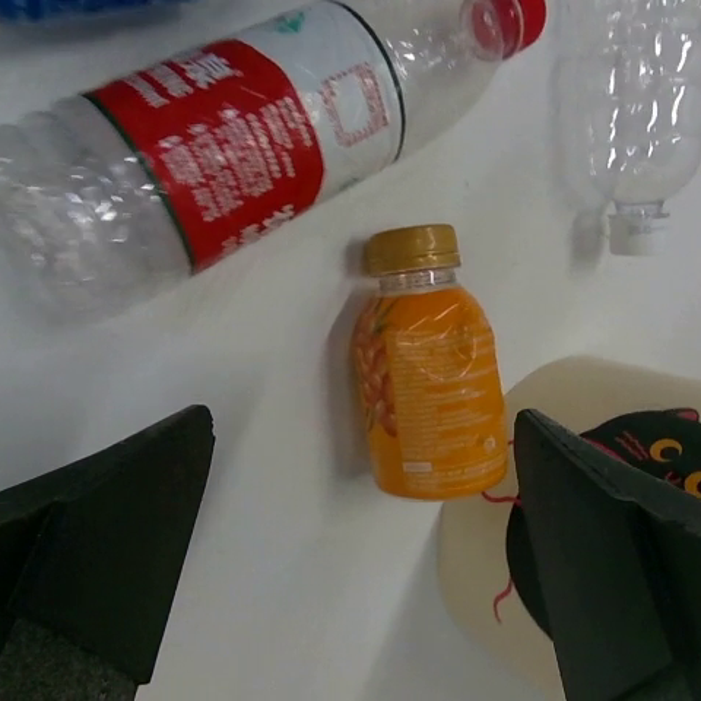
The span of the bottle at column 433, row 405 from edge to edge is 6.1 centimeters.
The object referred to as the bottle at column 433, row 405 is roughly 11.6 centimeters long.
From the lens, the red cap is about 24.6 centimeters away.
The estimated depth of the bottle at column 433, row 405 from the camera is 23.7 centimeters.
